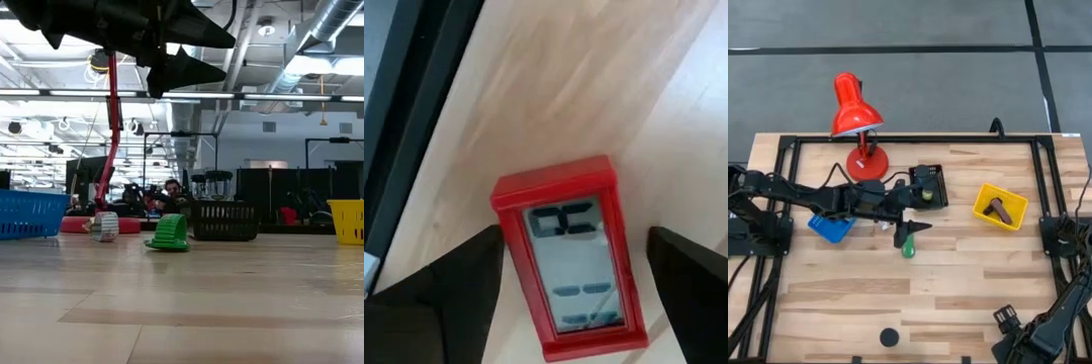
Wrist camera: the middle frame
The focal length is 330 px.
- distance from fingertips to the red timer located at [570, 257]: 0.02 m
